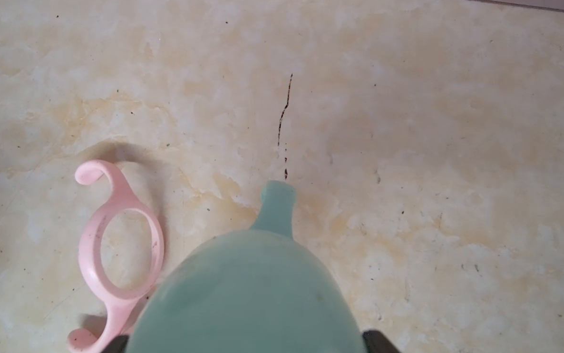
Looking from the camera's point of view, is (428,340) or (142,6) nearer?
(428,340)

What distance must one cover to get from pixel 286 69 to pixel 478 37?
20.0cm

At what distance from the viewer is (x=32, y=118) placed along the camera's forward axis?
0.897 ft

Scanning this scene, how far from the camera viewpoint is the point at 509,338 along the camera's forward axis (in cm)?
28.9

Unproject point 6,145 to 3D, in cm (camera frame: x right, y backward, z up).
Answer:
(-25.4, -26.5, 2.6)

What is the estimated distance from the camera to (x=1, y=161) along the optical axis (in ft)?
0.86

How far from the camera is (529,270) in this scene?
30.5 centimetres

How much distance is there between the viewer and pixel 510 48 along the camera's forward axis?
1.166 feet

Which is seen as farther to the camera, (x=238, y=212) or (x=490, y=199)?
(x=490, y=199)

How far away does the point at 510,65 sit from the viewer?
0.35 metres

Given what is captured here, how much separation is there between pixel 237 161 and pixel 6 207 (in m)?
0.21

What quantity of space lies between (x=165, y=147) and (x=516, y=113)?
1.102 feet

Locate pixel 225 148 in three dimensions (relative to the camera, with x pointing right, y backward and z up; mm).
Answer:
(-54, -292, 24)

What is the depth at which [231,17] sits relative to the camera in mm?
322

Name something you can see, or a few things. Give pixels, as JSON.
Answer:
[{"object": "teal dome cap", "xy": [244, 344]}]

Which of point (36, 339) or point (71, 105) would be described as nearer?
point (36, 339)

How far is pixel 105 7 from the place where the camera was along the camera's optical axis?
12.10 inches

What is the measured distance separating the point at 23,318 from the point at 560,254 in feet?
1.51
